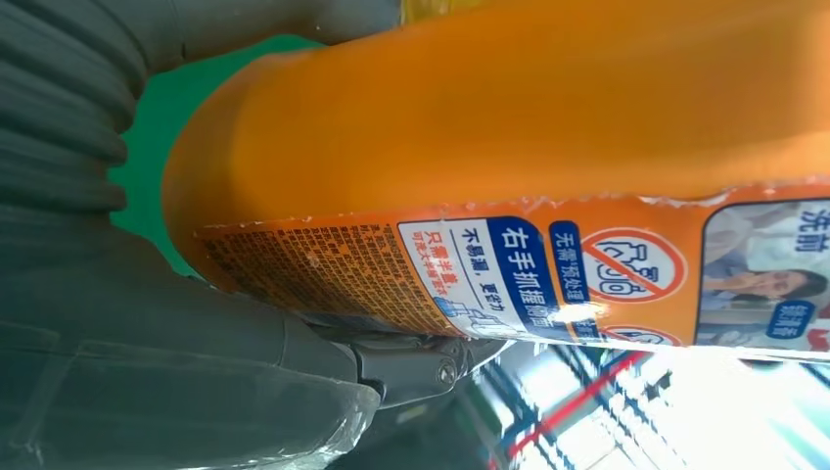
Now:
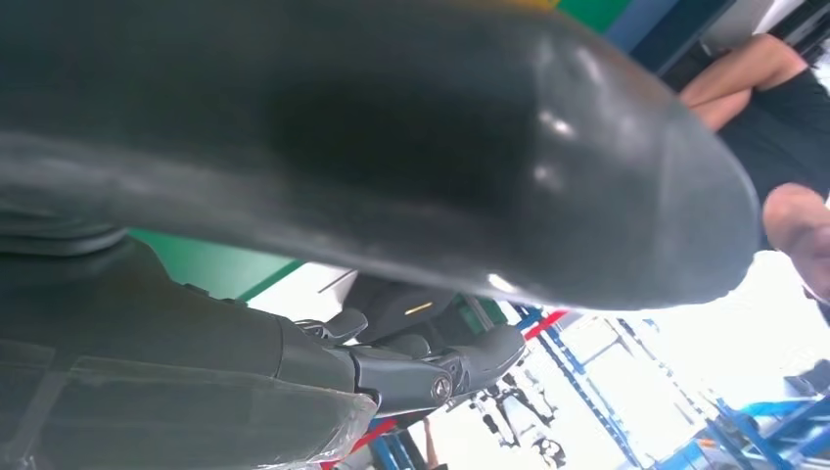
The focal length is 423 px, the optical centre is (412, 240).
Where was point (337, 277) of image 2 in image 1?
hidden
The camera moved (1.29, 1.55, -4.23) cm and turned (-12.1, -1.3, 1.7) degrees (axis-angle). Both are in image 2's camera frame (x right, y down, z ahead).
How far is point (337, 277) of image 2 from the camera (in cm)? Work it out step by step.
In image 1: hidden, so can't triangulate
Estimated depth ≈ 89.8 cm
